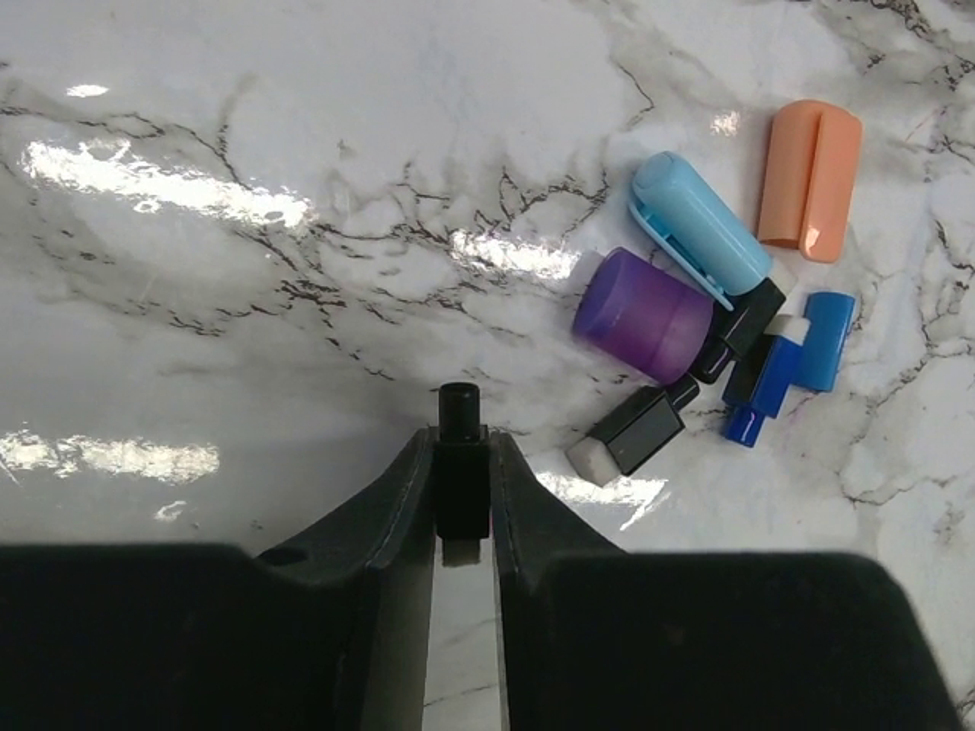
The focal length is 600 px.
### Say whether the arm needs to shift left or right to align with the orange cap.
right

### How far forward until the jaws are level with the orange cap? Measure in millimeters.
70 mm

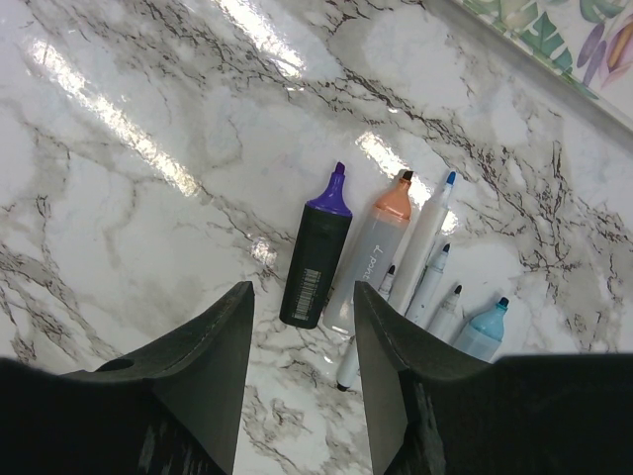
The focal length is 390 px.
### Say whether the arm needs to shift left or right to align with the leaf-print tray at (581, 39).
right

### How far forward until the jaws are level with the leaf-print tray? Measure in millimeters.
128 mm

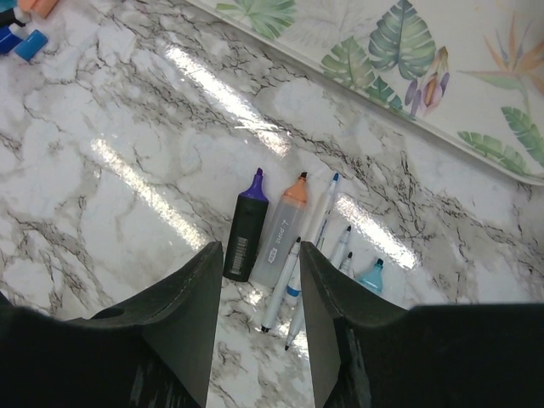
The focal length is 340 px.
### Say whether the arm needs to shift left or right to align with the leaf-print tray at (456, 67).
right

### How far forward until the jaws are level with the leaf-print tray? Measure in millimeters.
186 mm

